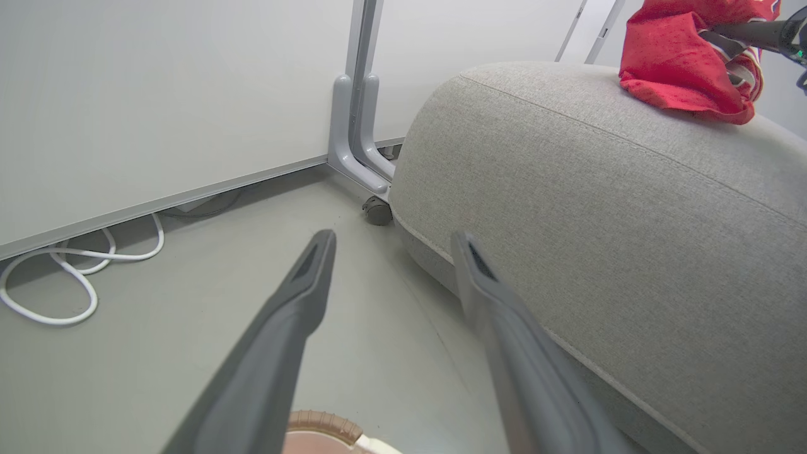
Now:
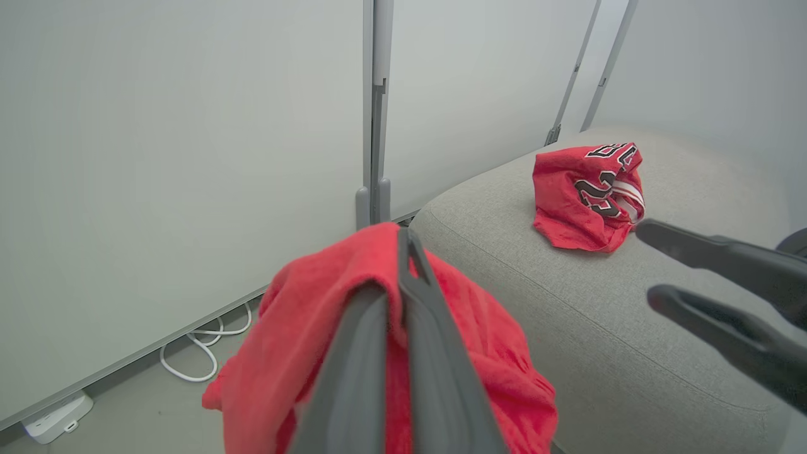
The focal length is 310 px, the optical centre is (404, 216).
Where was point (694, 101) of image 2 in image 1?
hidden
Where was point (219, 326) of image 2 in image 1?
[109, 248]
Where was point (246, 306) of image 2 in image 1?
[154, 221]
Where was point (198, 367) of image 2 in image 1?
[62, 304]
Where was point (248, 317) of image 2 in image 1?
[159, 240]
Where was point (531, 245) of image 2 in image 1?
[633, 109]
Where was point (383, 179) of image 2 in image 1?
[371, 75]
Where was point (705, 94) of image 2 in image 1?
hidden
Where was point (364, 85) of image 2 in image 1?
out of view
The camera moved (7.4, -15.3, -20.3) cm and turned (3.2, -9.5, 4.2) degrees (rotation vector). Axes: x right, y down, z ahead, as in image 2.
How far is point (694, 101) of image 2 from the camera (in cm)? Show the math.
Same point in image 1: hidden, so can't triangulate
Depth by eye ≈ 103.6 cm
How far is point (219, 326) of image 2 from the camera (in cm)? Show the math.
Same point in image 1: (109, 248)
Lens distortion: too large to triangulate
Depth by eye ≈ 70.4 cm
